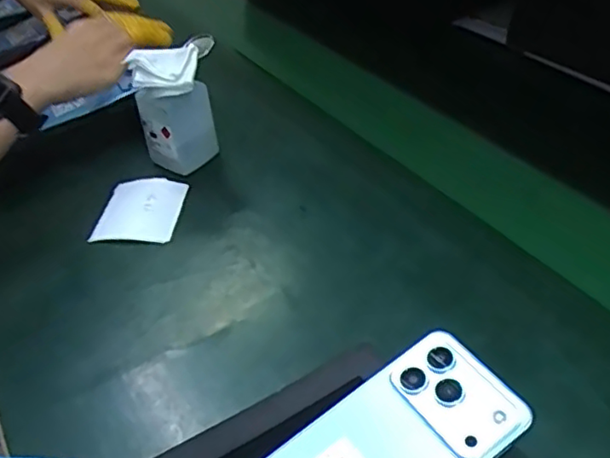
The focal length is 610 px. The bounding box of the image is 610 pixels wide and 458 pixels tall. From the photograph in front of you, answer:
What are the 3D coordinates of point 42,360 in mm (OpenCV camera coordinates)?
(-192, 96, 440)

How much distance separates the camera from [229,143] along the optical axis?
2.000 ft

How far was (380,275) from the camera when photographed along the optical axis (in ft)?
1.56

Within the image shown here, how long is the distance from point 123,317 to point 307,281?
0.472 feet

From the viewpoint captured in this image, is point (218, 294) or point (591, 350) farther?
point (218, 294)

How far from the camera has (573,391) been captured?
394 millimetres

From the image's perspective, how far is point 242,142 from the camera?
613mm

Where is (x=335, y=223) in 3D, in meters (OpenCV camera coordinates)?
(0.026, -0.005, 0.529)

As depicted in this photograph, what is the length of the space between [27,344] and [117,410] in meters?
0.12

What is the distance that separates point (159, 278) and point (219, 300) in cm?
5.3

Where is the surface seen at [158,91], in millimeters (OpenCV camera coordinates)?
(-126, -118, 521)

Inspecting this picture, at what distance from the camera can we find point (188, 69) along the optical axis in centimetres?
52.2

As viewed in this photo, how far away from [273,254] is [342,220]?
71 mm

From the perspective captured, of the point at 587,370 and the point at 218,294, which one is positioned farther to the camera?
the point at 218,294

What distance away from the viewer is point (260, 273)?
19.30 inches

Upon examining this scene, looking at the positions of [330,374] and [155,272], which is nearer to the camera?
[330,374]

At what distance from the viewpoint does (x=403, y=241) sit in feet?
1.63

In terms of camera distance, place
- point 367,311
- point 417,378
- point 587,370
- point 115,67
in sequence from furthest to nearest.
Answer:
1. point 115,67
2. point 367,311
3. point 587,370
4. point 417,378

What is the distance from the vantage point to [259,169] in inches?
23.17

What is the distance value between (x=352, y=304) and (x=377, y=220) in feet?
0.30

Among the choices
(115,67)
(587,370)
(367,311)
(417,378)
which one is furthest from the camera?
(115,67)

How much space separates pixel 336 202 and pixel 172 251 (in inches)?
6.00

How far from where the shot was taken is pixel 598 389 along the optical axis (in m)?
0.40
